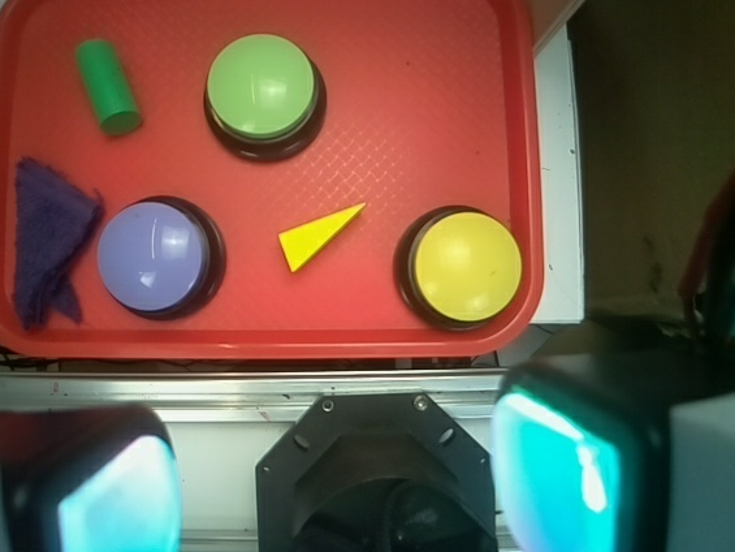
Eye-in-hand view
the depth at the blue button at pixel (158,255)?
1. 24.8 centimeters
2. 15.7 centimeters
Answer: 1
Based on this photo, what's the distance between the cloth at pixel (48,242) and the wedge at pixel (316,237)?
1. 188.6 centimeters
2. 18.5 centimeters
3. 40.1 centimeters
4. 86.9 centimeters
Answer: 2
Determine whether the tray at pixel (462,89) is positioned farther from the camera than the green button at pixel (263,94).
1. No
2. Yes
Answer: 2
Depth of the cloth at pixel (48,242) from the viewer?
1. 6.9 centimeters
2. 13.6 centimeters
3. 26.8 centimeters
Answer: 3
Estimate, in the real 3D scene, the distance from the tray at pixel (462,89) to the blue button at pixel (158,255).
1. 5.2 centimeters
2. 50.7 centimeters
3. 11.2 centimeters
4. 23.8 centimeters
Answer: 4
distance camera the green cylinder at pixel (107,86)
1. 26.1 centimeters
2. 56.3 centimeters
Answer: 1
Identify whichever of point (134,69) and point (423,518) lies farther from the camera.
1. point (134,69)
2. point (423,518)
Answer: 1
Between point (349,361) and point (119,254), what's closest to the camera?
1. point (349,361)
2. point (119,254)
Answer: 2
